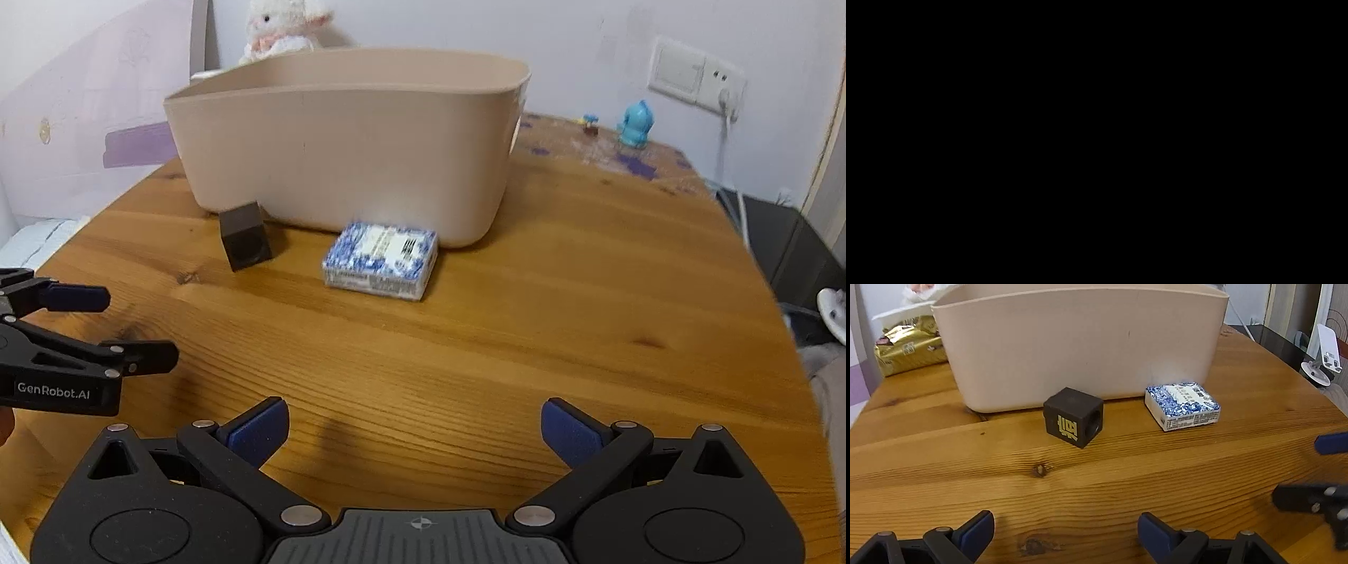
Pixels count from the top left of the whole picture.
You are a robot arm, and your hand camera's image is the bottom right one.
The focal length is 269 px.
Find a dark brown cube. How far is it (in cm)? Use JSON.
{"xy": [1072, 421], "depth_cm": 21.0}
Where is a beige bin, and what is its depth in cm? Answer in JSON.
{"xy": [1080, 338], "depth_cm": 20.6}
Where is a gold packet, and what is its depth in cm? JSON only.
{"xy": [904, 351], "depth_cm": 35.0}
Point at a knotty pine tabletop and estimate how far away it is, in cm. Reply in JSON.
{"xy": [1030, 489], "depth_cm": 19.7}
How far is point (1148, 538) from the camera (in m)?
0.13
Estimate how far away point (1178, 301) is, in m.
0.19
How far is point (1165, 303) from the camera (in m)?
0.19
